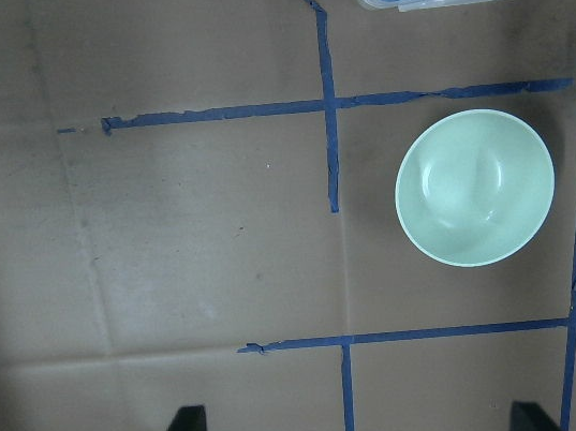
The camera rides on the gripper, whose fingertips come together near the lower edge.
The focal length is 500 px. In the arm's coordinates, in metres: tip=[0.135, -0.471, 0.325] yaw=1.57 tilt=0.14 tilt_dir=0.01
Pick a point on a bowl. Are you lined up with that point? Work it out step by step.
Bowl: pixel (474, 187)
Going straight down, the gripper lands at: (331, 219)
Error right in the picture ~ 0.134 m
Error up in the picture ~ 0.030 m
Picture right, in the arm's axes = (cos(yaw), sin(yaw)) = (cos(1.57), sin(1.57)) = (0.001, 1.000)
Picture up, in the arm's axes = (-sin(yaw), cos(yaw)) = (-1.000, 0.001)
Move = error right * picture right + error up * picture up = 0.134 * (0.001, 1.000) + 0.030 * (-1.000, 0.001) = (-0.030, 0.134) m
Goal = tip + move = (0.135, -0.471) + (-0.030, 0.134) = (0.105, -0.337) m
Distance to move = sqrt((-0.030)**2 + 0.134**2) = 0.137 m
Lined up (within 0.02 m)? 0.137 >= 0.02, so no
